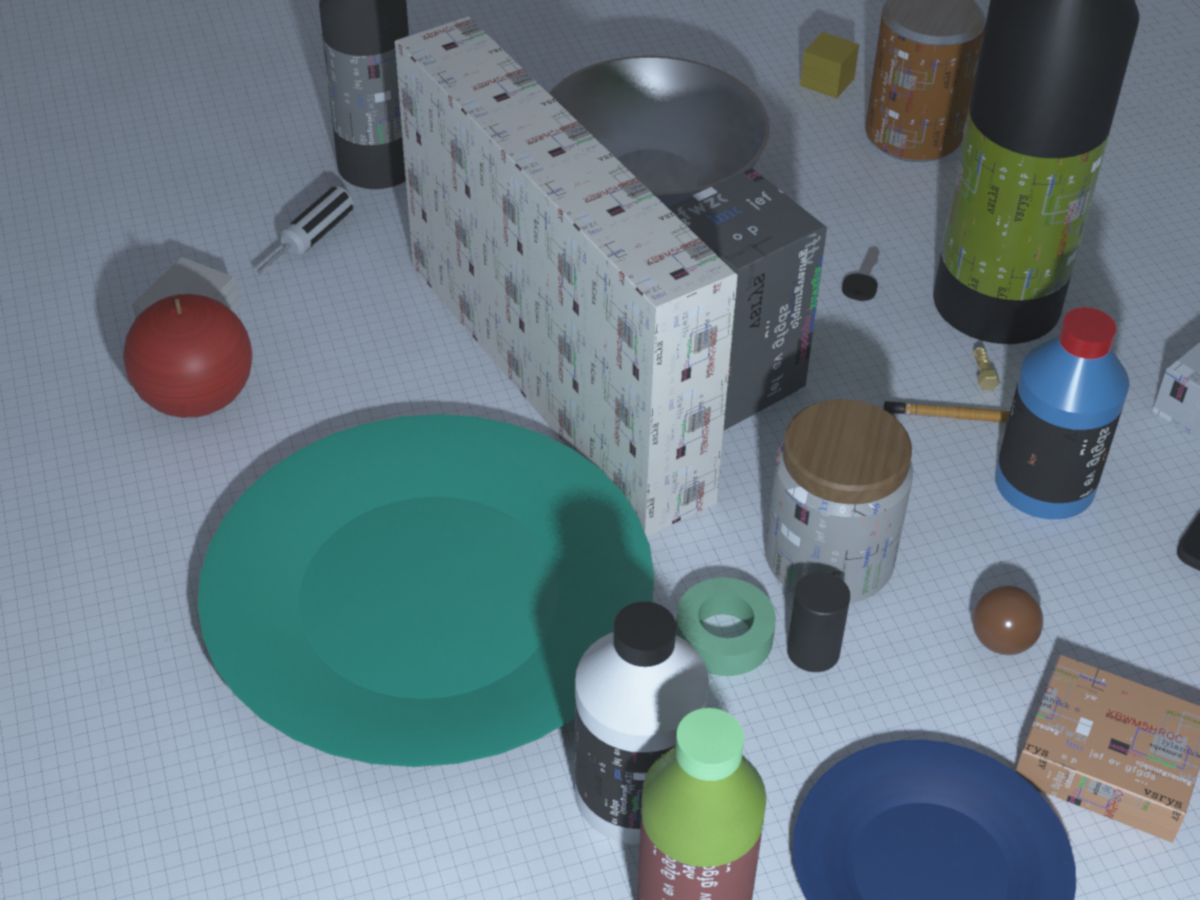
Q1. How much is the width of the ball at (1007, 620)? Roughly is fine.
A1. Somewhere near 39 mm.

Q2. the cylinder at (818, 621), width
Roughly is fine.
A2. It measures about 30 mm.

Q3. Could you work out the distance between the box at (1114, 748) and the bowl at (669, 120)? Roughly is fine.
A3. Best guess: 611 mm.

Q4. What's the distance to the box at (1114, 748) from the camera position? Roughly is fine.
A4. 957 mm or so.

